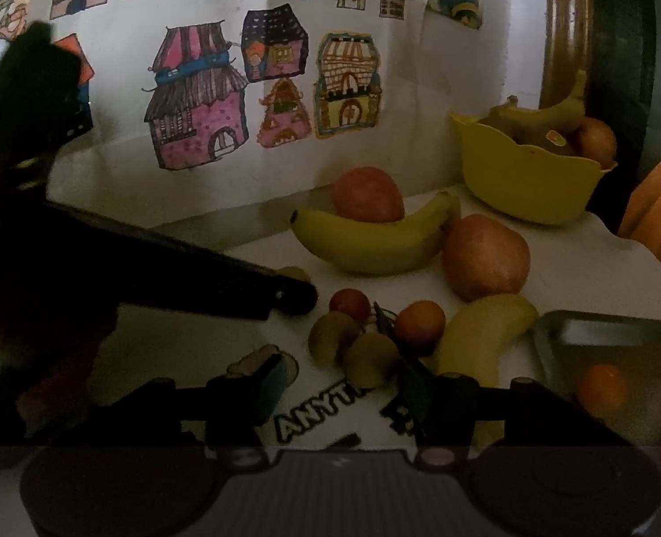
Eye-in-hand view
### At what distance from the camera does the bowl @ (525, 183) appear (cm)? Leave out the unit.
29.2

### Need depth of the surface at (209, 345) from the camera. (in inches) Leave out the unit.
7.3

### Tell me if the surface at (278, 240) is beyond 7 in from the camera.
yep

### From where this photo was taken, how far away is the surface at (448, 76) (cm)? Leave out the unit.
34.7

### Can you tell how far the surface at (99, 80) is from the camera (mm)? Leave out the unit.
156

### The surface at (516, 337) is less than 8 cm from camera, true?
nope

